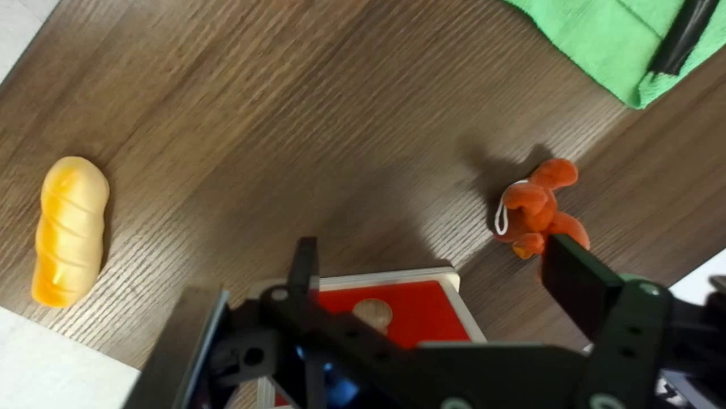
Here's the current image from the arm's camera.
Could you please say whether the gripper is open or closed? It appears to be open.
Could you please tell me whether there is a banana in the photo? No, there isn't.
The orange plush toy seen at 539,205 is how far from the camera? 23.5 cm
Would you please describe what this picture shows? A black gripper is over a brown wood-grain surface with a bread-like toy, a small orange plush toy, a green cloth with a black object on it, and a red panel with a round wooden knob.
